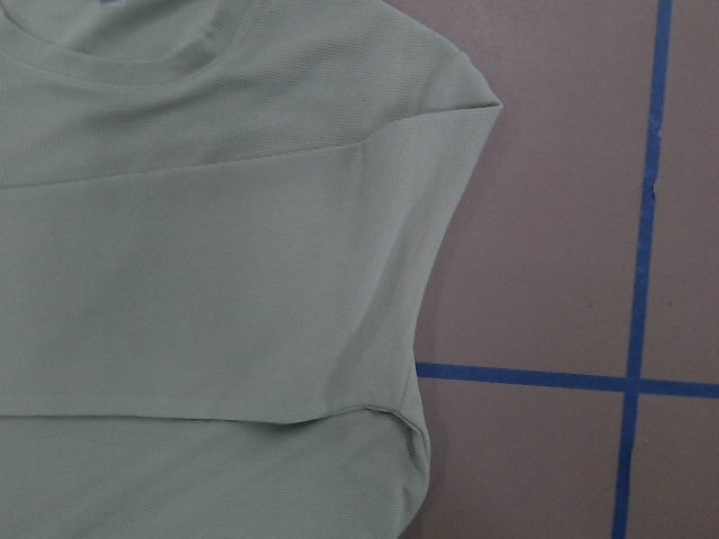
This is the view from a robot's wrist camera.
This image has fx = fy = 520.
depth at pixel <258, 372> (mm):
330
distance camera to pixel <337, 91> (mm):
343
depth of pixel <348, 492> (mm):
337
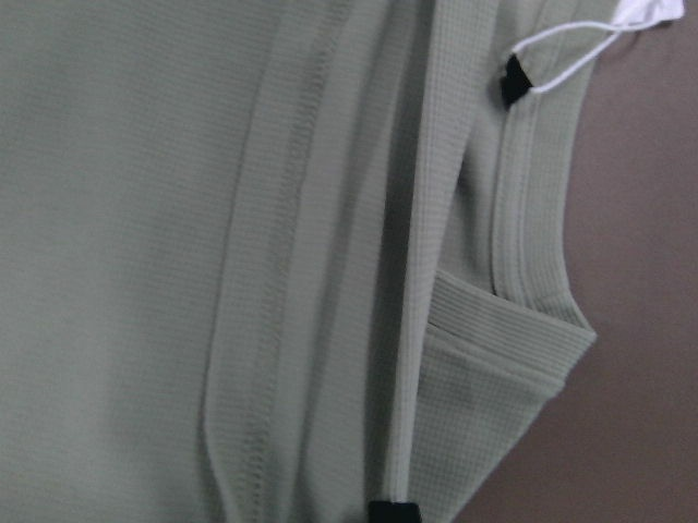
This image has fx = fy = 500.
depth at pixel <459, 282> (mm):
171
distance camera to pixel <418, 162> (mm):
164
depth of pixel <104, 416> (mm):
165
